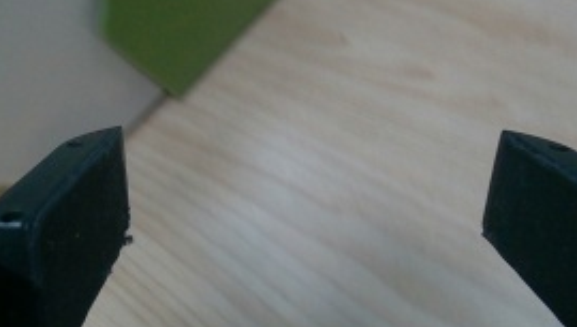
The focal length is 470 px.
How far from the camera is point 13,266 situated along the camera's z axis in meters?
0.06

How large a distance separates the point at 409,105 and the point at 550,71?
0.08m

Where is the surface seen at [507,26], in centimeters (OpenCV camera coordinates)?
(12.4, -7.8, 26.6)

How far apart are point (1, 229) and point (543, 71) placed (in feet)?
0.85

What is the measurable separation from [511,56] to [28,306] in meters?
0.26

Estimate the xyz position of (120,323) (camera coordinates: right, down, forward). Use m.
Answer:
(-0.063, 0.059, 0.173)

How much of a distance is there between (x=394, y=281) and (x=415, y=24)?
154 mm

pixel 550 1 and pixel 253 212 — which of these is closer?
pixel 253 212

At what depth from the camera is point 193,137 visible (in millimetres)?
221

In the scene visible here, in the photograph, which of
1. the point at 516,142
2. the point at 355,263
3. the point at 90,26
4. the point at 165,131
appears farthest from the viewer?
the point at 165,131

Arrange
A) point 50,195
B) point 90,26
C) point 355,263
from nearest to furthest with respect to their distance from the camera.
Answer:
point 50,195 < point 90,26 < point 355,263

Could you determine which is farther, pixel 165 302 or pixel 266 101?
pixel 266 101

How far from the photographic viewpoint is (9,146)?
16.0 centimetres

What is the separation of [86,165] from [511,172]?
0.07 m

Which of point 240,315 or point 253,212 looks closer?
point 240,315

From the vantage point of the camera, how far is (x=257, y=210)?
0.656 feet

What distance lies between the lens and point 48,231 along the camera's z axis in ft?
0.21

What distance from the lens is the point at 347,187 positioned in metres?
0.21

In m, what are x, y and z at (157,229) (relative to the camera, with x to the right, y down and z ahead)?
(-0.055, 0.028, 0.194)

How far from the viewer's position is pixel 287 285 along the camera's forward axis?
0.597 feet

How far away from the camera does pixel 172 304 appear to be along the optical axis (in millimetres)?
177

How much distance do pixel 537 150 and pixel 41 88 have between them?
0.506ft

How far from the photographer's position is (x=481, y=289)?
0.18 metres
